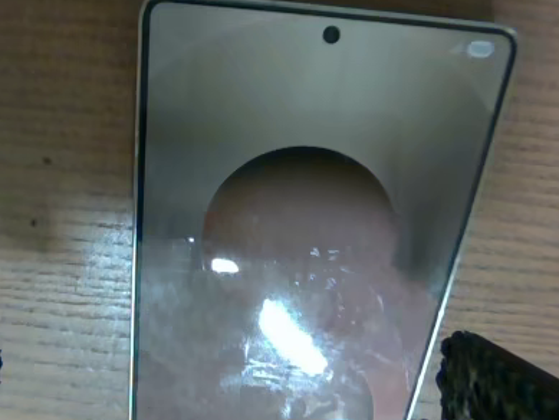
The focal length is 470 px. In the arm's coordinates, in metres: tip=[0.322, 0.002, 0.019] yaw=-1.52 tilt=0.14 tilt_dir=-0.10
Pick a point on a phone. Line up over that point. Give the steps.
Phone: at (319, 108)
Going straight down, the gripper lands at: (215, 300)
Offset right in the picture ~ 0.021 m
Offset up in the picture ~ 0.048 m
Picture right, in the arm's axes = (cos(yaw), sin(yaw)) = (cos(-1.52), sin(-1.52)) = (0.051, -0.999)
Picture up, in the arm's axes = (-sin(yaw), cos(yaw)) = (0.999, 0.051)
Move = offset right * picture right + offset up * picture up = 0.021 * (0.051, -0.999) + 0.048 * (0.999, 0.051) = (0.049, -0.019) m
New position = tip + move = (0.322, 0.002) + (0.049, -0.019) = (0.371, -0.017) m
Distance to move = sqrt(0.049**2 + (-0.019)**2) = 0.053 m
Already lined up (within 0.02 m)? 0.053 >= 0.02, so no
